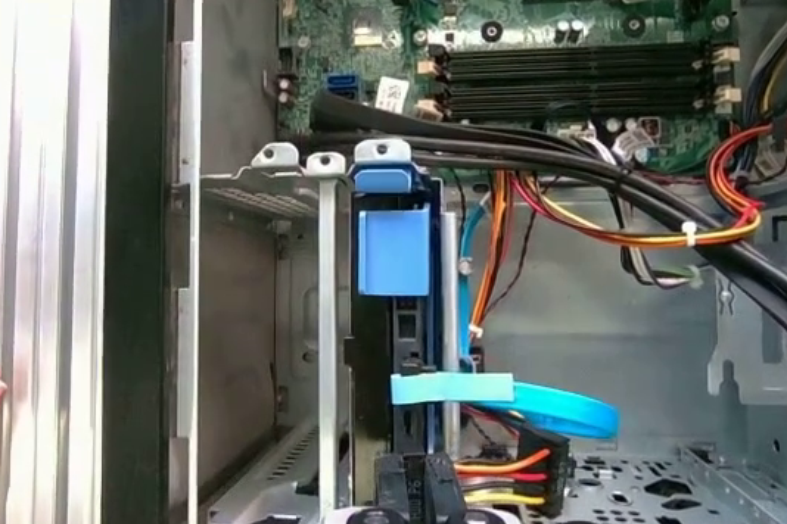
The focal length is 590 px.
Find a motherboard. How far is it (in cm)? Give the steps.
Pixel: (566, 11)
Endpoints: (279, 18), (734, 30)
Size in pixels = √((734 − 279)² + (30 − 18)²) = 455 px
Physical size ≈ 24.6 cm
Distance from the camera = focal length × physical size ÷ size in pixels = 590 × 24.6 ÷ 455 = 31.9 cm
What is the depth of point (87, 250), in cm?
36.3
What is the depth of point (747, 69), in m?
0.308
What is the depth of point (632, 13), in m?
0.310
